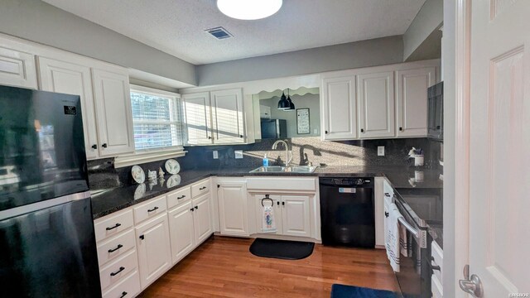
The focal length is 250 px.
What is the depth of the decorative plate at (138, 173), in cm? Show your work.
Edge pixels: (138, 165), (138, 183)
True size ≈ 21.4 cm
Size in pixels = 183 − 165 = 18 px
Depth = focal length × true size ÷ size in pixels = 250 × 21.4 ÷ 18 = 297.2 cm
